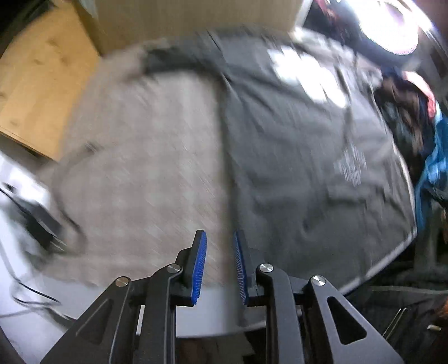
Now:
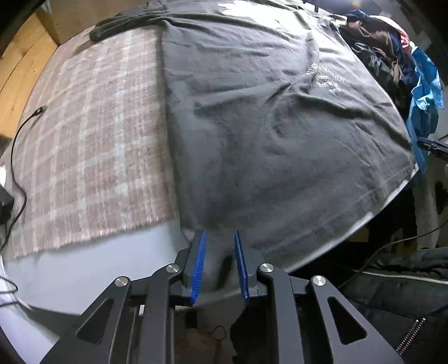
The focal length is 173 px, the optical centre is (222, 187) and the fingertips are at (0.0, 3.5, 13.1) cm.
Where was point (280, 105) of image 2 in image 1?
[314, 207]
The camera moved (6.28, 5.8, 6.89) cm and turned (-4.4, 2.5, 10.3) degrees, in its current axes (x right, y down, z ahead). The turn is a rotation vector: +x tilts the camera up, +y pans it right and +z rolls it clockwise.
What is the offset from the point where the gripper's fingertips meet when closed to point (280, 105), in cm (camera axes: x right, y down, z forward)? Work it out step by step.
Match in image 1: (314, 207)
Lens distortion: too large to triangulate
Estimated depth ≈ 15.7 cm
Right of the camera ≈ 6.0 cm
Down from the camera ≈ -8.6 cm
Offset = (right, down, depth) − fingertips = (6.0, -8.6, 15.7) − (0.0, 3.5, 13.1) = (6.0, -12.1, 2.6) cm
Between the fingers? no
